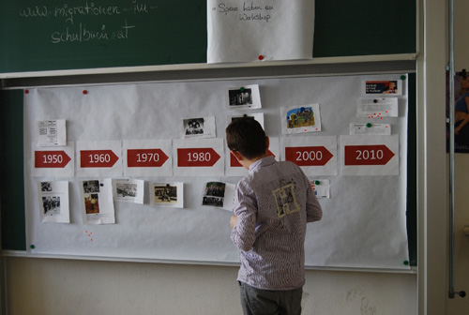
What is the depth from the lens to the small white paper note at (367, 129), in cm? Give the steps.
Edges: (349, 128), (391, 129)
Physical span across the view ≈ 21.9 cm
Span in pixels = √((391 − 349)² + (129 − 128)²) = 42 px
Focal length ≈ 380 px
Depth = focal length × physical span ÷ span in pixels = 380 × 21.9 ÷ 42 = 198.1 cm
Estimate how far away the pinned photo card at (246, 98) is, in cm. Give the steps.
Edges: (226, 96), (260, 96)
Physical span across the view ≈ 18.3 cm
Span in pixels = 260 − 226 = 34 px
Depth = focal length × physical span ÷ span in pixels = 380 × 18.3 ÷ 34 = 204.5 cm
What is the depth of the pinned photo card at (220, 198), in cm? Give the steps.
Edges: (203, 192), (234, 198)
Physical span across the view ≈ 17.7 cm
Span in pixels = √((234 − 203)² + (198 − 192)²) = 32 px
Depth = focal length × physical span ÷ span in pixels = 380 × 17.7 ÷ 32 = 210.2 cm
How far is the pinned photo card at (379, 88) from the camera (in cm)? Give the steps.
Edges: (361, 87), (402, 87)
Physical span across the view ≈ 21.2 cm
Span in pixels = 402 − 361 = 41 px
Depth = focal length × physical span ÷ span in pixels = 380 × 21.2 ÷ 41 = 196.5 cm
